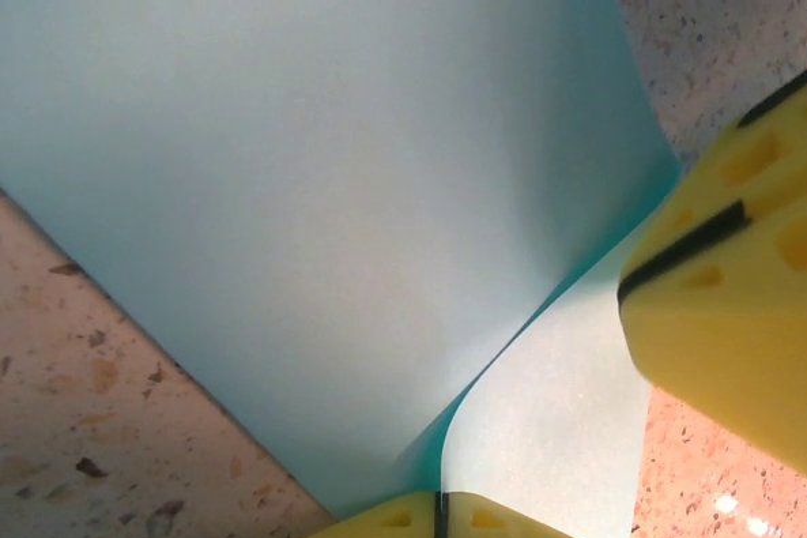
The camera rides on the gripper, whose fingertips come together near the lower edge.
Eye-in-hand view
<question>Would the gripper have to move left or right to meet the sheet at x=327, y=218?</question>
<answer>Left, I think.</answer>
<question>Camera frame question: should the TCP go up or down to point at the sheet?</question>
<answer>Shift up.</answer>
